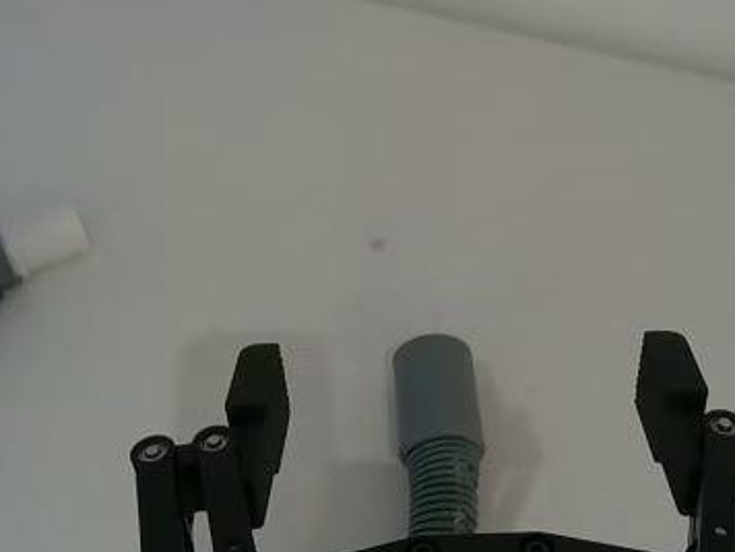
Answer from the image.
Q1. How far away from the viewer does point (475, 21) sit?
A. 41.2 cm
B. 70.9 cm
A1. A. 41.2 cm

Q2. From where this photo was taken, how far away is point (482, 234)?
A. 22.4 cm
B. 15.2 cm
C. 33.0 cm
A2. C. 33.0 cm

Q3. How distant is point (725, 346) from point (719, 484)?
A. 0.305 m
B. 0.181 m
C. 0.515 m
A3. B. 0.181 m

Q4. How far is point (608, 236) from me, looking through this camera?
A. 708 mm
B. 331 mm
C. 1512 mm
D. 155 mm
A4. B. 331 mm

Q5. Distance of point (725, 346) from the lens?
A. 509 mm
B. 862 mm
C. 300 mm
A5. C. 300 mm

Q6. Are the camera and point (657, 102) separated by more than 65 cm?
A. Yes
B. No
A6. B. No

